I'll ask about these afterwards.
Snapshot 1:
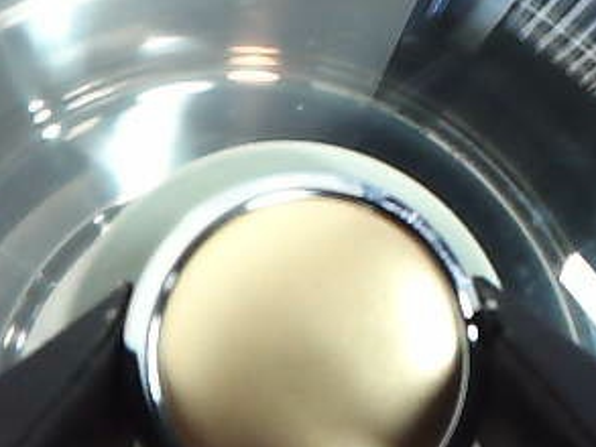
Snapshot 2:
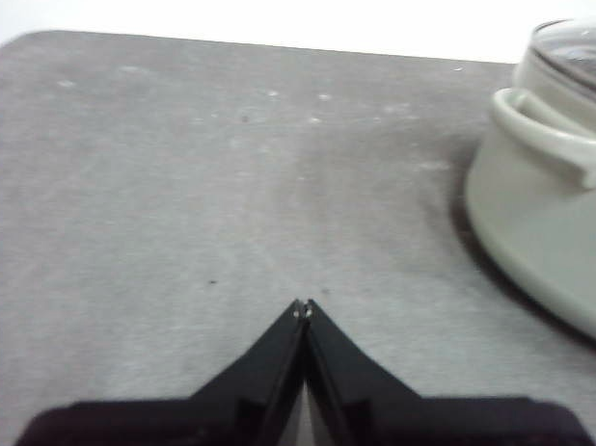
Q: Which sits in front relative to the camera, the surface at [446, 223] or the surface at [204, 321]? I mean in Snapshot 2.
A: It's the surface at [204, 321].
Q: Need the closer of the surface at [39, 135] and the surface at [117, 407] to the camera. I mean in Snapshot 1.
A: Pretty sure it's the surface at [117, 407].
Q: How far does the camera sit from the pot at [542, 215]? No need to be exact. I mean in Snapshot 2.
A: Roughly 9 inches from the viewpoint.
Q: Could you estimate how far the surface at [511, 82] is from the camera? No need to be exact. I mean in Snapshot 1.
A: 8 inches from the camera.
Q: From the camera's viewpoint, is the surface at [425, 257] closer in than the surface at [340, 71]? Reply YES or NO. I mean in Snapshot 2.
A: YES
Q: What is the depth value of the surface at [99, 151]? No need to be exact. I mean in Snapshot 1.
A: Estimated at 8 inches.
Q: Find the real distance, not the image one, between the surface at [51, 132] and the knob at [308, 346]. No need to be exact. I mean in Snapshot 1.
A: Close to 5 inches.
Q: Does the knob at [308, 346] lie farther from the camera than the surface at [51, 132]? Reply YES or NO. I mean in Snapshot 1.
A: NO
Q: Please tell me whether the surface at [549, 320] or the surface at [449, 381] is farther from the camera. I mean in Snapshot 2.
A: The surface at [549, 320] is the more distant one.
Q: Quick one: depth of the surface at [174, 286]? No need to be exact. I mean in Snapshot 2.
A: 11 inches from the camera.
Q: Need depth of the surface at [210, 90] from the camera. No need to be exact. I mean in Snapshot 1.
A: Around 8 inches.
